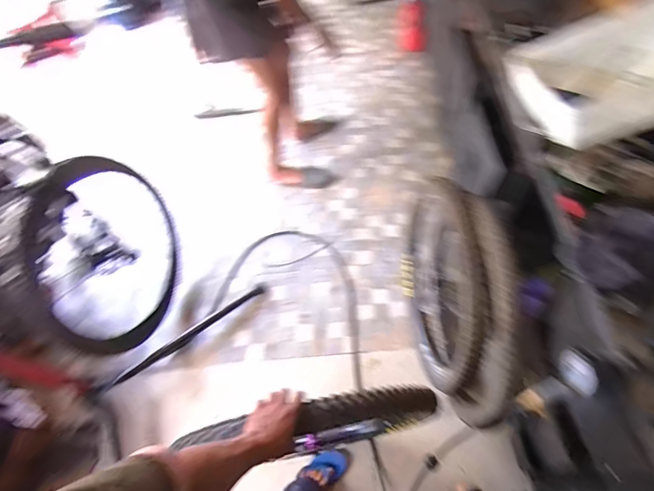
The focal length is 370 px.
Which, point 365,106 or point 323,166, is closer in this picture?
point 323,166

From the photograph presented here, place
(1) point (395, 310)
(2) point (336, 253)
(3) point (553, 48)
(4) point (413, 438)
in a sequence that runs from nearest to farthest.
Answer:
1. (3) point (553, 48)
2. (4) point (413, 438)
3. (1) point (395, 310)
4. (2) point (336, 253)

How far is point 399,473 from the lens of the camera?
1.176m

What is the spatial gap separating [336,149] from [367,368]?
1146 mm

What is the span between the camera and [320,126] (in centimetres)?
207.9

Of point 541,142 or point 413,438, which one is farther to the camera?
point 413,438

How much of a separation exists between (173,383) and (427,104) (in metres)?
1.786

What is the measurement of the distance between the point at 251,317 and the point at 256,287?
131mm

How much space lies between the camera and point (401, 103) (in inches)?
85.46

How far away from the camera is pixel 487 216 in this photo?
87.0 centimetres

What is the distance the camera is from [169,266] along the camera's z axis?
1.759m

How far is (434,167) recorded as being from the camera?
5.928ft

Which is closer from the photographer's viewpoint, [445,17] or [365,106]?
[445,17]

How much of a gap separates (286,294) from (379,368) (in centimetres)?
50.2

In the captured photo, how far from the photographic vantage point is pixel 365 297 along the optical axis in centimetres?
156.6

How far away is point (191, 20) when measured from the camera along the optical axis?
6.903 feet

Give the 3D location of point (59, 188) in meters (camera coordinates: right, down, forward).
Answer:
(-0.808, -0.176, 1.236)

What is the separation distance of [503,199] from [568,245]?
43.7 cm

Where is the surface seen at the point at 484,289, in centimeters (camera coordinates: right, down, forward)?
(38.2, 10.5, 85.4)

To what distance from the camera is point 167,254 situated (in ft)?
5.686

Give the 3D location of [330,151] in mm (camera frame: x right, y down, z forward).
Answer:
(28, -504, 1993)

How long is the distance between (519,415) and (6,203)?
2.177 metres

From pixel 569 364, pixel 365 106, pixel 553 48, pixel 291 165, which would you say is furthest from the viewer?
pixel 365 106
